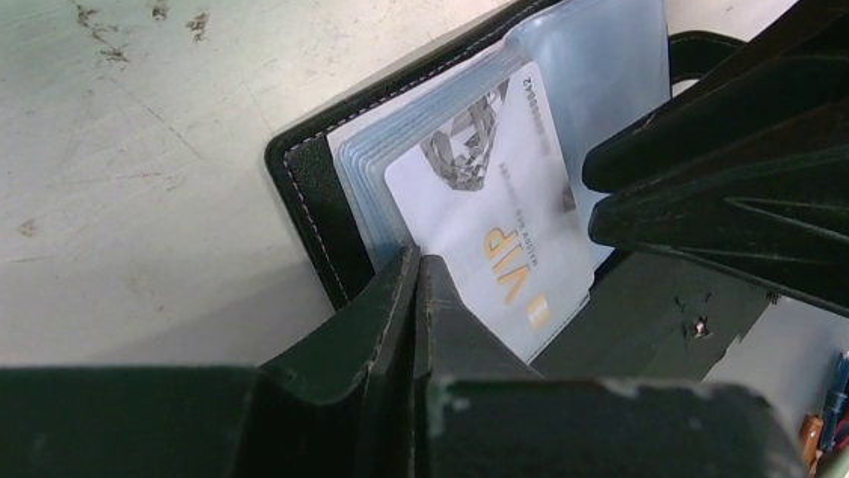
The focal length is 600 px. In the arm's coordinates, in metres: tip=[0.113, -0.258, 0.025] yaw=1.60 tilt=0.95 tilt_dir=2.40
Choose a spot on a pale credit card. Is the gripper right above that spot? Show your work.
Pale credit card: pixel (480, 190)
Where the gripper would land: (389, 253)
Error right in the picture ≈ 0.021 m
Error up in the picture ≈ 0.015 m
Picture right, in the arm's axes = (cos(yaw), sin(yaw)) = (cos(1.60), sin(1.60)) = (-0.029, 1.000)
Picture up, in the arm's axes = (-sin(yaw), cos(yaw)) = (-1.000, -0.029)
Move = error right × picture right + error up × picture up = 0.021 × (-0.029, 1.000) + 0.015 × (-1.000, -0.029) = (-0.016, 0.021) m
New position = tip + move = (0.113, -0.258) + (-0.016, 0.021) = (0.097, -0.237) m
Length of the move = √((-0.016)² + 0.021²) = 0.026 m
Lined up (within 0.02 m)? 0.026 ≥ 0.02, so no
